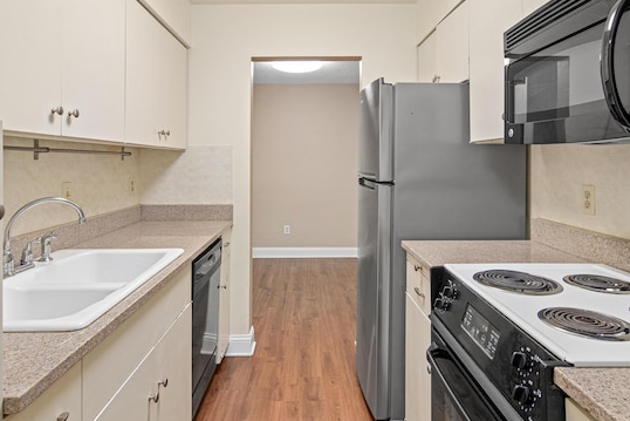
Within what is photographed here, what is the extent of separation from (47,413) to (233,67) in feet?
8.24

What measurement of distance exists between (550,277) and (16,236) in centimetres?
193

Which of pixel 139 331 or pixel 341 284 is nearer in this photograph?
pixel 139 331

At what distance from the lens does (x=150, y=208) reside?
2973 millimetres

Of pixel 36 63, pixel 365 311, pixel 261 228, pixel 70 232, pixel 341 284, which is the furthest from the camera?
pixel 261 228

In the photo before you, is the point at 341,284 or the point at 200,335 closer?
the point at 200,335

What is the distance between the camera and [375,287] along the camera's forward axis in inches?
85.3

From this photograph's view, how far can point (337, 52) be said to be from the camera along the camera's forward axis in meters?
2.91

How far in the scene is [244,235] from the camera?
9.87ft

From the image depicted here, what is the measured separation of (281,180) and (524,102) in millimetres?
4759

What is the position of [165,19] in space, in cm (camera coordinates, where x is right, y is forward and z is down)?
(-85, 238, -108)

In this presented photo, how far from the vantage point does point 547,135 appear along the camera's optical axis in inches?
49.0

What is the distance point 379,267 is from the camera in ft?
6.94

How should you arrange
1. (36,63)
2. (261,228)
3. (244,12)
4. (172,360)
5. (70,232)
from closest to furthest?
(36,63) → (172,360) → (70,232) → (244,12) → (261,228)

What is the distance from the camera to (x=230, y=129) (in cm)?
296

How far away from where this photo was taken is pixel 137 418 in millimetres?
1294

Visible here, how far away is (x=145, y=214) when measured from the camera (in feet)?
9.72

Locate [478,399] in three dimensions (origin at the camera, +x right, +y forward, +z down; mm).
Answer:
(417, 1127, 482)

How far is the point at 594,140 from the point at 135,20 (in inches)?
76.0

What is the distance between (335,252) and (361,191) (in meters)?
3.71

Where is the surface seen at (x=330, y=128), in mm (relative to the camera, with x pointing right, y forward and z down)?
(218, 5979, -1148)

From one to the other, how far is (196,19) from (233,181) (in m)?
1.15

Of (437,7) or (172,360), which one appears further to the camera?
(437,7)
